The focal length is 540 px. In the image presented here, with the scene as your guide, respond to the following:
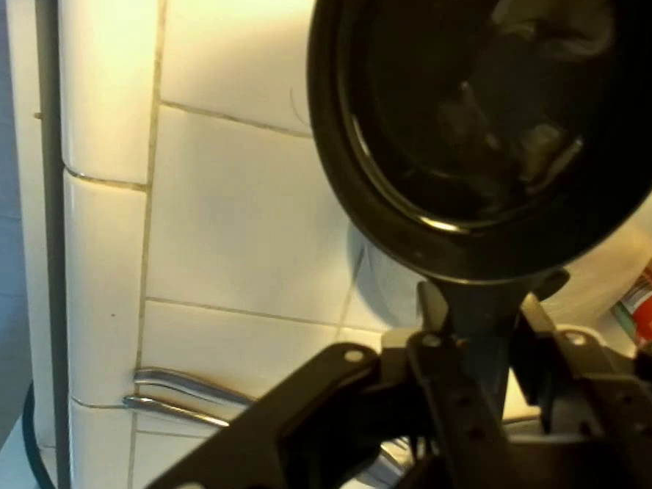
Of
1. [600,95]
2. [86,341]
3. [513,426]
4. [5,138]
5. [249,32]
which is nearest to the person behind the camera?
[600,95]

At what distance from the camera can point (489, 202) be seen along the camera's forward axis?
159 mm

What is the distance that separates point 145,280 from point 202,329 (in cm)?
4.4

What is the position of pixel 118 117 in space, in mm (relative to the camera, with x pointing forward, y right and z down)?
(250, -91, -57)

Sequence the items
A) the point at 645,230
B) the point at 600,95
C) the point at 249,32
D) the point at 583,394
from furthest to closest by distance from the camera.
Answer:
the point at 645,230
the point at 249,32
the point at 600,95
the point at 583,394

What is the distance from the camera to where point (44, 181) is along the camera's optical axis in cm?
32.6

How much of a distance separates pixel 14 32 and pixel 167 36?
0.336 feet

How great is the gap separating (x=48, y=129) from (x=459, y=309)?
26.3cm

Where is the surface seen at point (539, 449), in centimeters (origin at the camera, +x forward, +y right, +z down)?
(8.9, 3.7, 3.6)

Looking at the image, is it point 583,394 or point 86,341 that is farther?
point 86,341

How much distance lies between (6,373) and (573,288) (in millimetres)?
1677

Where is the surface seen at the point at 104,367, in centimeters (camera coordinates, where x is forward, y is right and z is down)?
(33.1, -12.9, 7.3)

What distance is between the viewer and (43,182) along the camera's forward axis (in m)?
0.33

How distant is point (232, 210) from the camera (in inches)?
10.99

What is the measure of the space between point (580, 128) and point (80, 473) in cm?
38.6

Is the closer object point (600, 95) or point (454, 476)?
point (454, 476)

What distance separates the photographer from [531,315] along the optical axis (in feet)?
0.45

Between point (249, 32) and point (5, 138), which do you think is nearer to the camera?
point (249, 32)

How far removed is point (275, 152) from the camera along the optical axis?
264 millimetres

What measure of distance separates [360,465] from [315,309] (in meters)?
0.20

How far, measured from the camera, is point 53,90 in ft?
0.99

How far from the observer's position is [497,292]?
141 mm

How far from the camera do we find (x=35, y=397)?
42.6 centimetres
